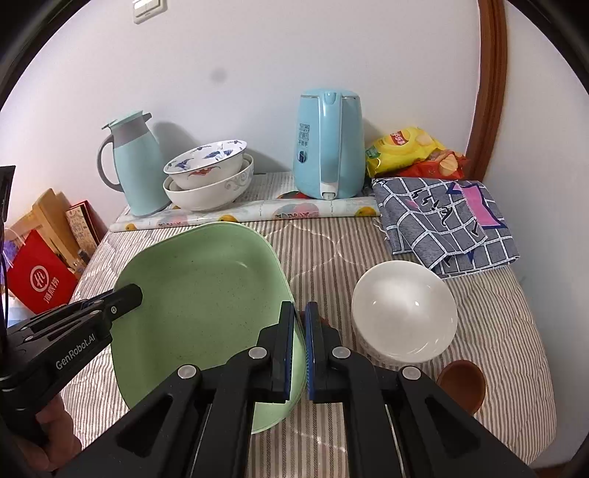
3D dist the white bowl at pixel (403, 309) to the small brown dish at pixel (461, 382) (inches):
5
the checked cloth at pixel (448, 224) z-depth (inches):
13
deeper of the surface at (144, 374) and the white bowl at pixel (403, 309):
white bowl at pixel (403, 309)
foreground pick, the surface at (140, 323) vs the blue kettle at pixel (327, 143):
surface at (140, 323)
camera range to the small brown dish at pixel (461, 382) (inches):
7
